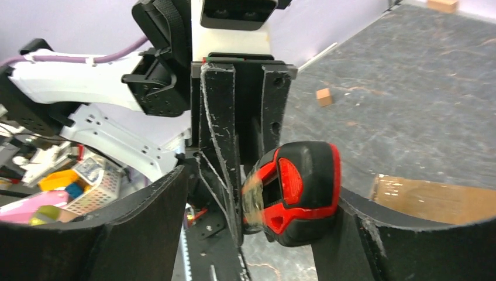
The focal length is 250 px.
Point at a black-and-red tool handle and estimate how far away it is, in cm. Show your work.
Location: (296, 170)
Opposite edges: (292, 142), (310, 243)
Apparent size = √((310 − 292)² + (243 − 142)²) = 103 px
Real size ≈ 3.8 cm
Distance = focal length × real size / apparent size = 250 × 3.8 / 103 = 9.2 cm
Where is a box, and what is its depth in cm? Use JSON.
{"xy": [447, 203], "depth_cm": 25.0}
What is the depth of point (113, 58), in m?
0.318
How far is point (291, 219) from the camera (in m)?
0.088
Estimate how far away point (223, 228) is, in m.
0.543
